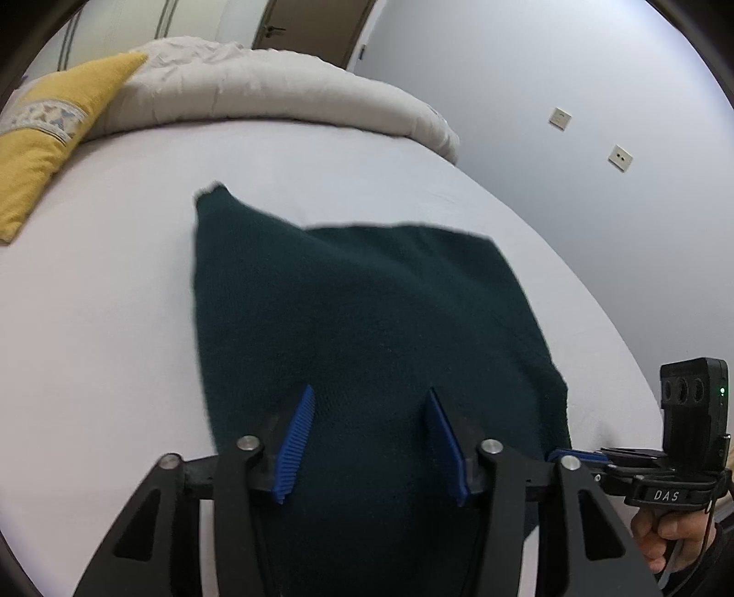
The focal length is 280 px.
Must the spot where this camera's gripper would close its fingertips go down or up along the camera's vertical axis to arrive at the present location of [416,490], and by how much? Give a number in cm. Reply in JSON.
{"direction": "down", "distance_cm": 3.9}

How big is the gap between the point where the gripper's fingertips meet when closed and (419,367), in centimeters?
2.9

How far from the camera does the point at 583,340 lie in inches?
10.89

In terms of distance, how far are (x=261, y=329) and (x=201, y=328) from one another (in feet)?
0.110

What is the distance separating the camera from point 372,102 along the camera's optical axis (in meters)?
0.493

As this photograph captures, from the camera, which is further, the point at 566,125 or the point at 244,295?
the point at 566,125

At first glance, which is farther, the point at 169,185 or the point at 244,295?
the point at 169,185

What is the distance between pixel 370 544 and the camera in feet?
0.281

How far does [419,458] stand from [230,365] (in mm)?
93

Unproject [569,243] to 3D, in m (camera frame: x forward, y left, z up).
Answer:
(0.915, -0.841, 0.300)

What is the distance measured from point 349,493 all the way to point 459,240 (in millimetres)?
211

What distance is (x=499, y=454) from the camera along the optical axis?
0.069 m

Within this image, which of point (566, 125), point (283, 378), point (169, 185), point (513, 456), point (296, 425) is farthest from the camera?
point (566, 125)

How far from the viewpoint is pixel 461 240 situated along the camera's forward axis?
0.231 metres

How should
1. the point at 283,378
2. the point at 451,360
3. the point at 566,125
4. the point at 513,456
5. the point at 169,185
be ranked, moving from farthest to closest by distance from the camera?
the point at 566,125, the point at 169,185, the point at 451,360, the point at 283,378, the point at 513,456

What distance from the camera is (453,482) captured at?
0.069m

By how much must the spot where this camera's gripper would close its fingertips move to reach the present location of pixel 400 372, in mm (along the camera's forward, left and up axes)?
(0, -16, 8)

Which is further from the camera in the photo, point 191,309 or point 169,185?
point 169,185

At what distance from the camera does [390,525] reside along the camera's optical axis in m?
0.090

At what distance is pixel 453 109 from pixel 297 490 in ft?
5.595

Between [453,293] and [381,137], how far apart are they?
1.711ft

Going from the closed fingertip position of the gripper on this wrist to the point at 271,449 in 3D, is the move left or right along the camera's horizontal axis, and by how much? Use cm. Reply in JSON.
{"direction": "left", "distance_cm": 2.8}

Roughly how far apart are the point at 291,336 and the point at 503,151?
4.543 ft

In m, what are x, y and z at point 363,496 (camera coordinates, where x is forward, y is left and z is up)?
(0.095, 0.001, -0.072)

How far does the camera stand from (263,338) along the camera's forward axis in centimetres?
12.3

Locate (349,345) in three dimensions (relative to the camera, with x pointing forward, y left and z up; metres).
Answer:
(0.131, 0.008, -0.014)

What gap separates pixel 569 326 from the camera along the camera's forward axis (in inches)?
11.16
